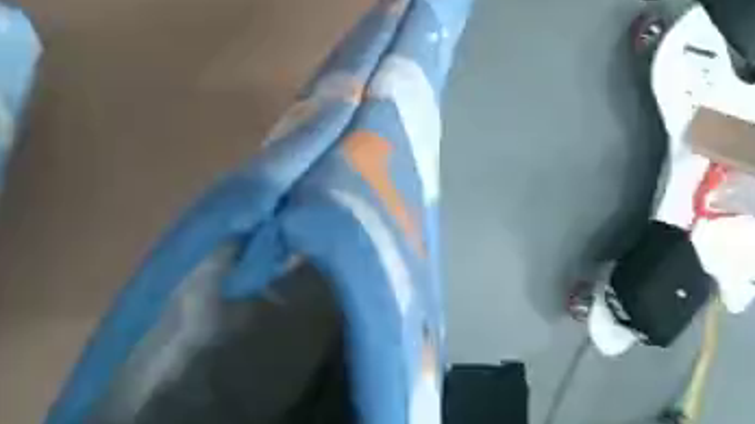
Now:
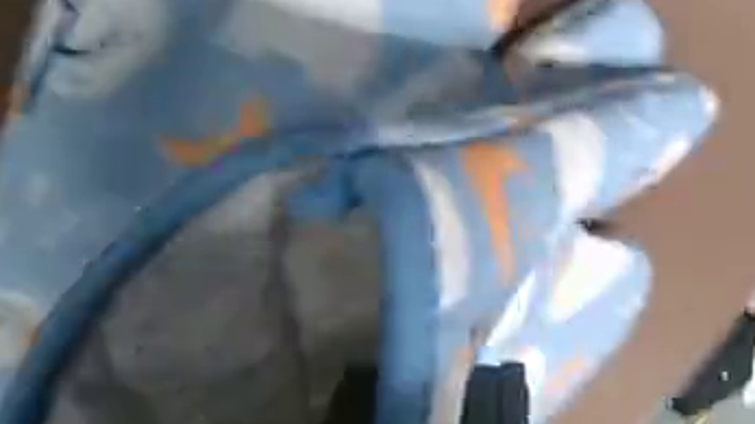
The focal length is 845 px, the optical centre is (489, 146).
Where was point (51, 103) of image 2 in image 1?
out of view
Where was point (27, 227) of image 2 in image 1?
out of view
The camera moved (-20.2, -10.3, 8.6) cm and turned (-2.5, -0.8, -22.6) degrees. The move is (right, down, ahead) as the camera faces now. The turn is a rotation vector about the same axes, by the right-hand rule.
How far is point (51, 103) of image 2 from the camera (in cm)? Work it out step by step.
Same point in image 1: out of view, so can't triangulate
Estimated depth ≈ 16.9 cm
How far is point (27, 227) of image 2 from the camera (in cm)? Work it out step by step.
Same point in image 1: out of view, so can't triangulate
Estimated depth ≈ 18.3 cm
